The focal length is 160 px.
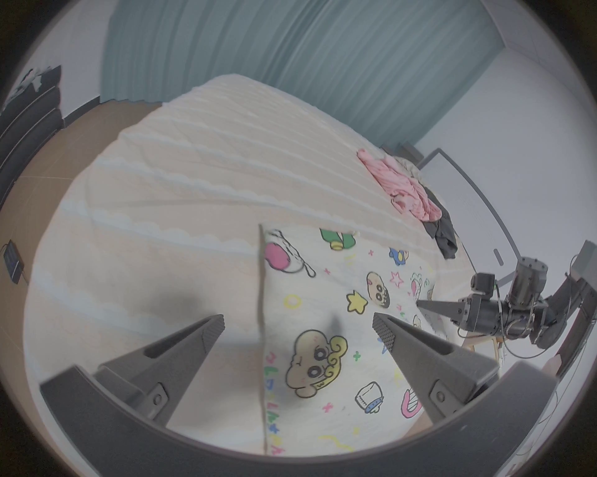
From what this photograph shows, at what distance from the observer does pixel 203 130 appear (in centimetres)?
22.5

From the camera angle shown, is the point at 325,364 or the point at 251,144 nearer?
the point at 325,364

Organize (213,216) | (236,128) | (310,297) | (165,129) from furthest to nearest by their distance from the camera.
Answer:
1. (236,128)
2. (165,129)
3. (213,216)
4. (310,297)

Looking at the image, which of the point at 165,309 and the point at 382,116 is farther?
the point at 382,116

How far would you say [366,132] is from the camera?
1.44 metres

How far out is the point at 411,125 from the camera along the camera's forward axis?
135.4 centimetres

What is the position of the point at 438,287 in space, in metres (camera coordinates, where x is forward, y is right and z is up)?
(0.334, 0.375, -0.129)

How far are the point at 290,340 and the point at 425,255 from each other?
1.566ft

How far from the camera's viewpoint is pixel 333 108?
1186 millimetres

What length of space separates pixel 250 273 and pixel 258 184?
0.422ft

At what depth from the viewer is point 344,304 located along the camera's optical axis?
0.12 metres

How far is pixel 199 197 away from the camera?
6.13 inches

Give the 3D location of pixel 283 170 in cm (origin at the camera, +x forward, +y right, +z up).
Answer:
(25.7, -2.4, 11.3)

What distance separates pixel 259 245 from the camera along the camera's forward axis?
0.16 meters

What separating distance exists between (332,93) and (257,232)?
1.56 metres

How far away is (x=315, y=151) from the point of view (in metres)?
0.38

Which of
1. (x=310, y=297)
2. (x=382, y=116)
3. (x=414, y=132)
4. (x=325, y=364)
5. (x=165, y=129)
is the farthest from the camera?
(x=414, y=132)

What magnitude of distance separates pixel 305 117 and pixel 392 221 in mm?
536

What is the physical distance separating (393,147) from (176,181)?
2.28 meters

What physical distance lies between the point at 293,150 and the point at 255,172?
14.7 centimetres

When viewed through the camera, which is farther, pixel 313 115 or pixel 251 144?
pixel 313 115

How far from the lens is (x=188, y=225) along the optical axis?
134mm

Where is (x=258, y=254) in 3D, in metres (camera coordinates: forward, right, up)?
(0.153, -0.037, -0.015)
